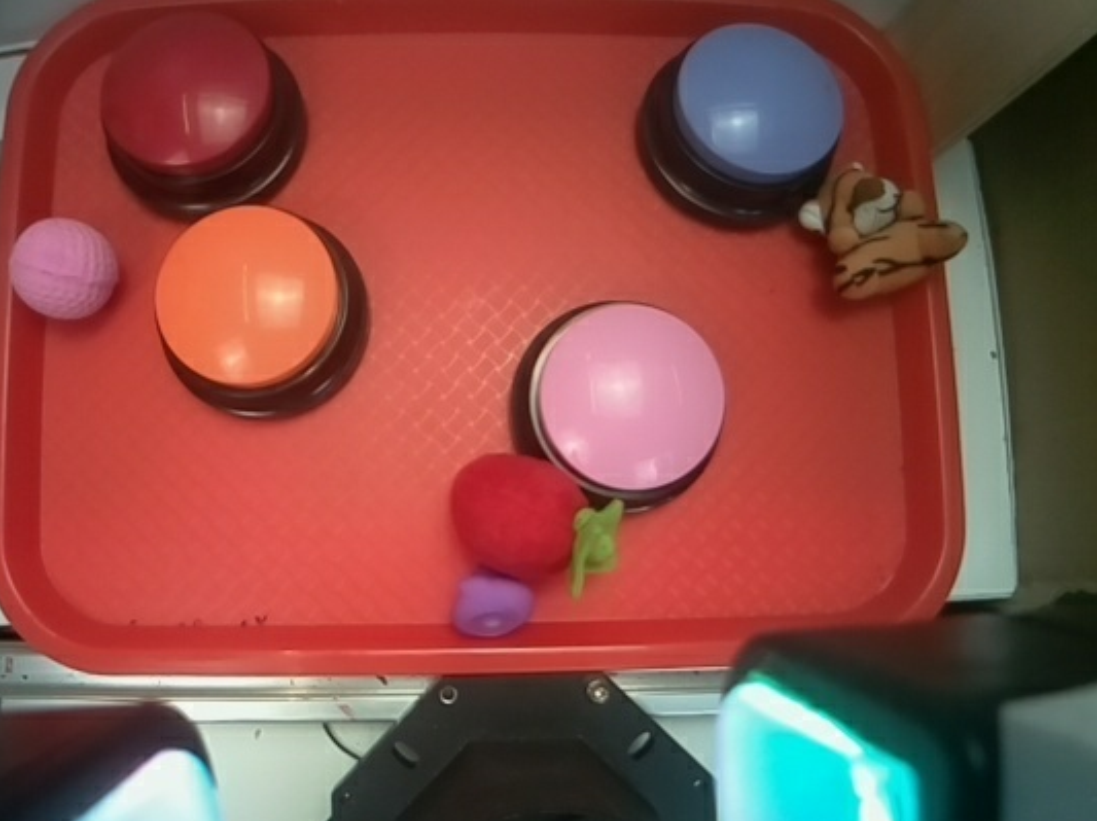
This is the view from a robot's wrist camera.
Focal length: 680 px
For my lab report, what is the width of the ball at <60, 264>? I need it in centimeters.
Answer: ~4 centimeters
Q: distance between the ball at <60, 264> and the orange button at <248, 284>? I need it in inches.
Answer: ~3 inches
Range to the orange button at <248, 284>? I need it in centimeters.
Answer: ~25 centimeters
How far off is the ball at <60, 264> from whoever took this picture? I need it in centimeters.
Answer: ~25 centimeters
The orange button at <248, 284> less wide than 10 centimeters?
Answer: yes
